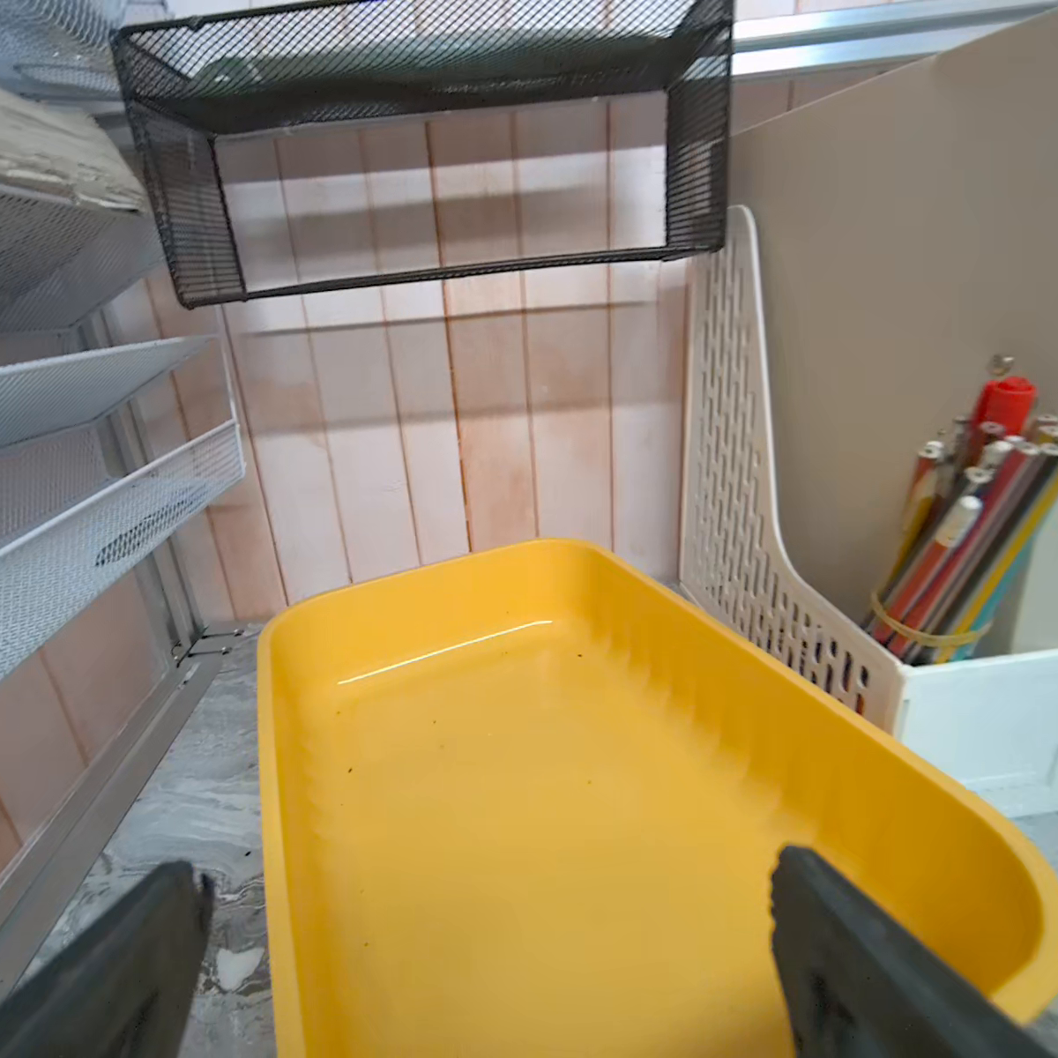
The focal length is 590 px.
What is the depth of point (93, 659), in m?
0.466
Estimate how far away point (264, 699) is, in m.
0.310
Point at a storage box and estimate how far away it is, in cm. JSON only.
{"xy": [523, 733], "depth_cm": 36.6}
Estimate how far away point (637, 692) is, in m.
0.384
